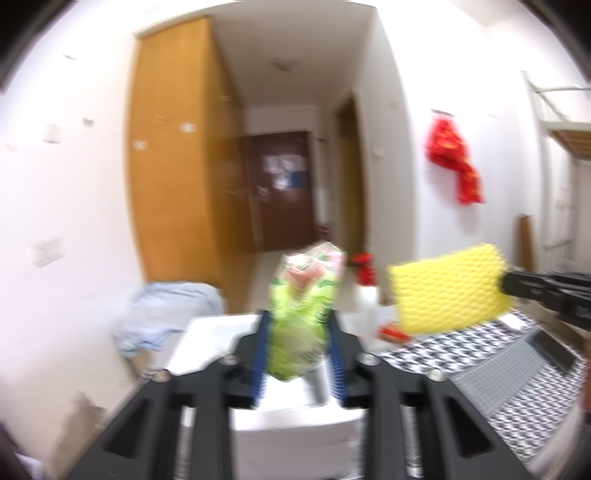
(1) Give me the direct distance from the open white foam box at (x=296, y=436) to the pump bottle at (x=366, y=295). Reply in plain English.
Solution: About 272 mm, straight-line.
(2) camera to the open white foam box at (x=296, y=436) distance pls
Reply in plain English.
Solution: The depth is 128 mm.
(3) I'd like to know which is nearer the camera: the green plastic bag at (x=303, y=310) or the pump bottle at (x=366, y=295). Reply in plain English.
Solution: The green plastic bag, I think.
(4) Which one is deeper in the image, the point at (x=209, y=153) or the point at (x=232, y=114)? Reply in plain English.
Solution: The point at (x=232, y=114) is farther.
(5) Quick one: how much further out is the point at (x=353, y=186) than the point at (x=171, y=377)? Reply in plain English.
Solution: I'd say 2623 mm.
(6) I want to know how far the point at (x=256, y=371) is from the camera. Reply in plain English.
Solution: I'd say 72 mm.
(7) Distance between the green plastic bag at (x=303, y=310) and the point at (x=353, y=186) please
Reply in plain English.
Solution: It comes to 2818 mm.
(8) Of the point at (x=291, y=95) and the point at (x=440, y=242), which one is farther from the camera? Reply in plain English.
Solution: The more distant is the point at (x=291, y=95).
